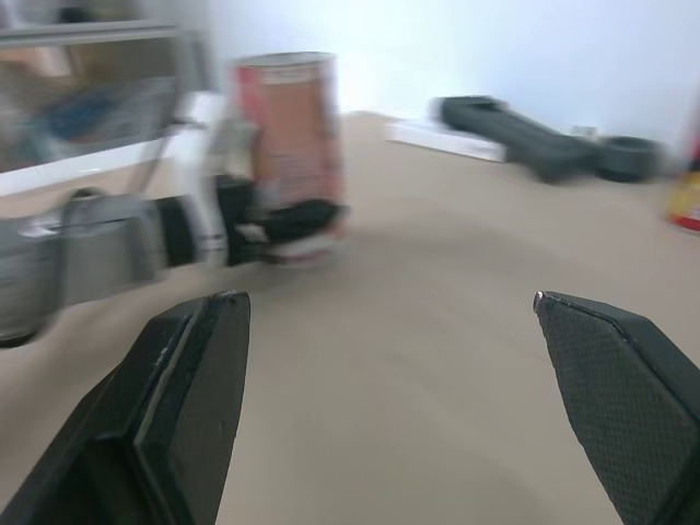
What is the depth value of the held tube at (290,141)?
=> 29.8 cm
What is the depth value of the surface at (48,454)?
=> 5.5 cm
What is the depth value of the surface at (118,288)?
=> 26.9 cm
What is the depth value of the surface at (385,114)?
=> 76.0 cm
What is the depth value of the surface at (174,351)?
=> 6.6 cm
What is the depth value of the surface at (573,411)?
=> 8.5 cm
